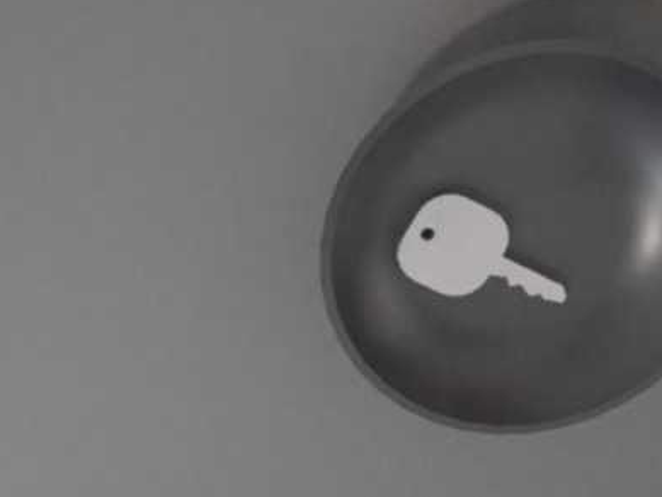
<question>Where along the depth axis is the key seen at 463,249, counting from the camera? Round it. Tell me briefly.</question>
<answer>Maybe 20 cm.</answer>
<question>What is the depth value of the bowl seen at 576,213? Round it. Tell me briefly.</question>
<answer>Looks like 20 cm.</answer>
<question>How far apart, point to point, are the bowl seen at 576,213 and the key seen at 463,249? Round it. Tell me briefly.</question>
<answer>The distance is about 3 cm.</answer>
